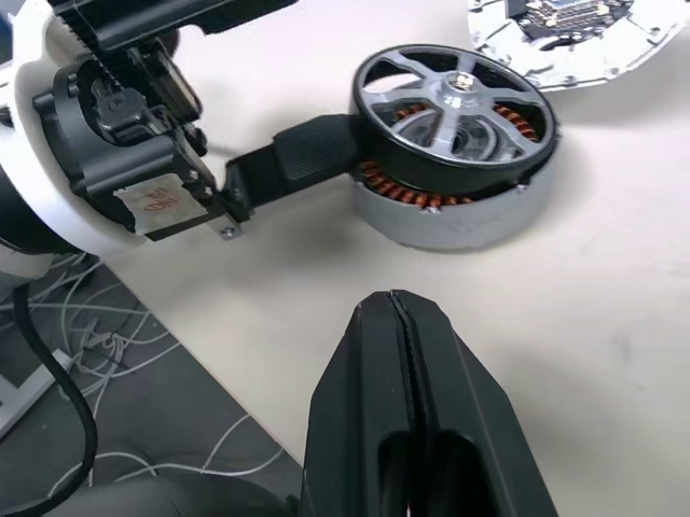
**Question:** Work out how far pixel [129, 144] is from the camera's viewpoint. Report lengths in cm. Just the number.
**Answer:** 11.7

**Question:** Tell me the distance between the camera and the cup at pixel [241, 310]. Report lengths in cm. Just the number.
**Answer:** no cup in view

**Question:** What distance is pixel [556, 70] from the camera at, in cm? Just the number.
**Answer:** 17.6

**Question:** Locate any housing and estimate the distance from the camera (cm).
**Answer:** [453, 210], 15.6 centimetres

